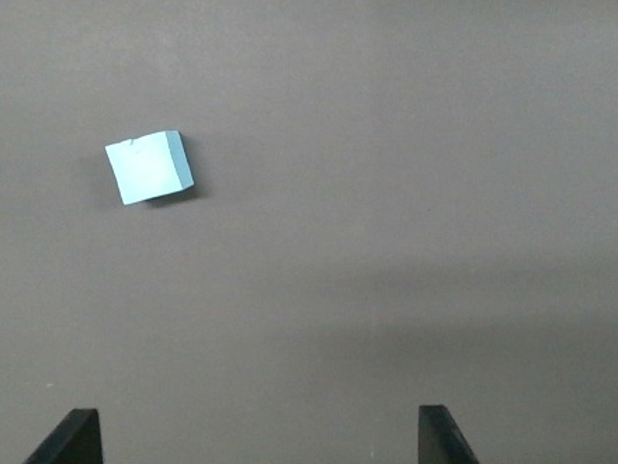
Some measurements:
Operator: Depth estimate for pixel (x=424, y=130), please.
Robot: 573 mm
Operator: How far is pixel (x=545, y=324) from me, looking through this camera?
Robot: 615 mm
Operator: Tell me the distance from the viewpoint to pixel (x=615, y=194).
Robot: 589 mm
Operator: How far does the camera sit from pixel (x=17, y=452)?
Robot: 636 mm
